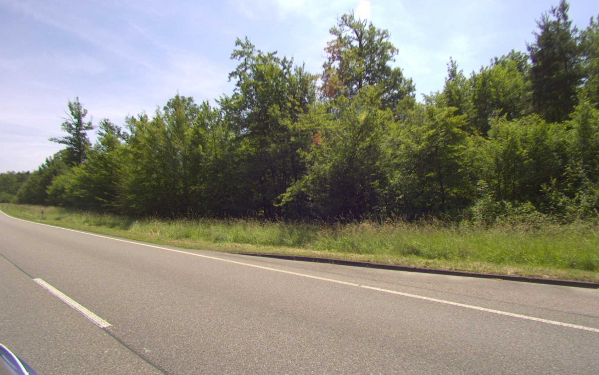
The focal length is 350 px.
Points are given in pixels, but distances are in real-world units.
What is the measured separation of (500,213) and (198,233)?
13.4 m

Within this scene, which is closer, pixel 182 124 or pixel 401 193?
pixel 401 193

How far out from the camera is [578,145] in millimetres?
14122

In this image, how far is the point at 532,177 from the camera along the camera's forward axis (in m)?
14.2

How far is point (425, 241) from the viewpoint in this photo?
1080 cm

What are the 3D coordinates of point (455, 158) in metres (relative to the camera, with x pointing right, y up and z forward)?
(7.24, 1.30, 16.35)

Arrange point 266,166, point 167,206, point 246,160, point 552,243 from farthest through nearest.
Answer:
point 167,206
point 246,160
point 266,166
point 552,243

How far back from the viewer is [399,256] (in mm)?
10645

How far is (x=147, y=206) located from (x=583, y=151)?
98.6 feet

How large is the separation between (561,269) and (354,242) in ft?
19.8

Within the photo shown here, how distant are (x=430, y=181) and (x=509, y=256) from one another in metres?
6.61

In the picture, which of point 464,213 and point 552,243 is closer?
point 552,243

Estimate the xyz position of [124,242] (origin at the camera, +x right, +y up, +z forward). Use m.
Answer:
(-6.80, -2.10, 13.85)

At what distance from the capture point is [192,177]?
26.6 m

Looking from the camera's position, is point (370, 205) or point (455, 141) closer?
point (455, 141)

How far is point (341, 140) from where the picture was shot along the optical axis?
706 inches

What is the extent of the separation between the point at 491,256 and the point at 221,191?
18999mm

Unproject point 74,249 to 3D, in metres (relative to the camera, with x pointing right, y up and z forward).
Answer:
(-7.57, -2.03, 12.01)

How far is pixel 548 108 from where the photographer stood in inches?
924

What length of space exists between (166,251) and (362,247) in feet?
20.1

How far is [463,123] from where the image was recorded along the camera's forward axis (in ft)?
53.0

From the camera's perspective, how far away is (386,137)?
18.3m

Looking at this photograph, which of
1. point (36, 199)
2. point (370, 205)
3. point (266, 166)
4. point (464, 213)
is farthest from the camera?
point (36, 199)
